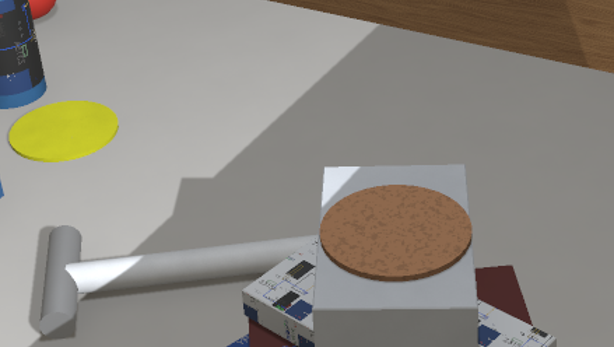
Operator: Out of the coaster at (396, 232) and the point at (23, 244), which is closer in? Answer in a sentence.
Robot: Between the coaster at (396, 232) and the point at (23, 244), the one that comes first in depth is the coaster at (396, 232).
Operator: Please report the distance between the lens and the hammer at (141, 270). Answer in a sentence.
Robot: The hammer at (141, 270) has a depth from the camera of 96.0 cm.
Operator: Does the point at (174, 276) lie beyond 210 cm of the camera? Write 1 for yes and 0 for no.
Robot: 0
